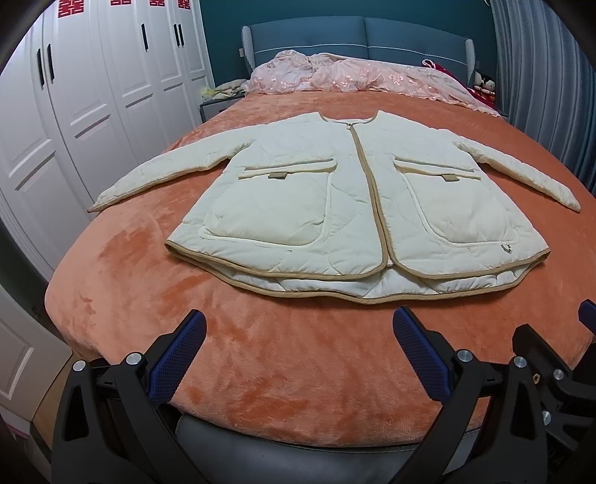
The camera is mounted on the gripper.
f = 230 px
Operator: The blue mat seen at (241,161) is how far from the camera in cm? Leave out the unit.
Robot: Not in this picture.
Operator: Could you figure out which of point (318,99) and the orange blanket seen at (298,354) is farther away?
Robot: point (318,99)
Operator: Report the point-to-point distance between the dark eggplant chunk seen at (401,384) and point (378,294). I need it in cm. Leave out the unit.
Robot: Not in the image.
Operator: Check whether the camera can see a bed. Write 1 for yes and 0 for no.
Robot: 1
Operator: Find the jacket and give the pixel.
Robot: (354,201)
